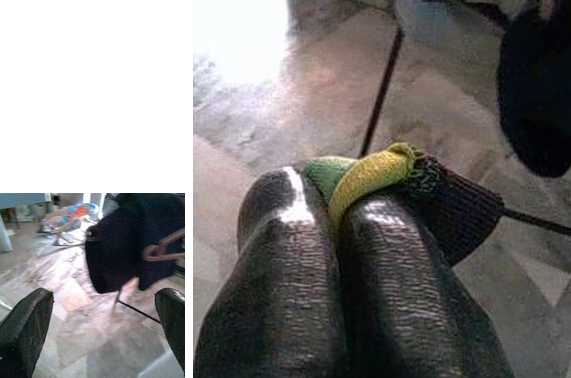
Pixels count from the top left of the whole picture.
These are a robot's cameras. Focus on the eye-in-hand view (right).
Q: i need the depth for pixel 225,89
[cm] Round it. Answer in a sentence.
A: In this image, the depth of pixel 225,89 is roughly 129 cm.
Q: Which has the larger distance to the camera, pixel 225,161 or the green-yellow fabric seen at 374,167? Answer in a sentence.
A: Of the two, pixel 225,161 and the green-yellow fabric seen at 374,167, the farther is pixel 225,161.
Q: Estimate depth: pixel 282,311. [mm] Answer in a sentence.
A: Relative to the camera, pixel 282,311 sits at a depth of 60 mm.
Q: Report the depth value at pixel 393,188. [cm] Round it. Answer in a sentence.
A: Looking through the camera, pixel 393,188 is about 8 cm away.
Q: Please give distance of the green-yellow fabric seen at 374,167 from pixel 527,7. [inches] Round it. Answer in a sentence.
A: The estimated distance from pixel 527,7 to the green-yellow fabric seen at 374,167 is 15 in.
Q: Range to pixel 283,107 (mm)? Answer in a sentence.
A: From the viewpoint of this photo, pixel 283,107 is 1307 mm away.
